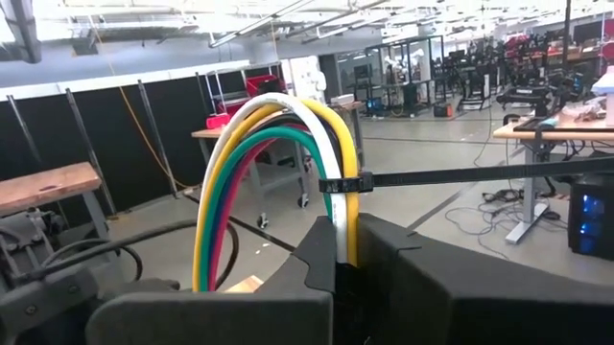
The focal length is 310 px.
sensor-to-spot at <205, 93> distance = 4.86 m.
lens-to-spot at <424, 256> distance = 0.06 m.
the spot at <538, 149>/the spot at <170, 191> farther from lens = The spot at <170, 191>.
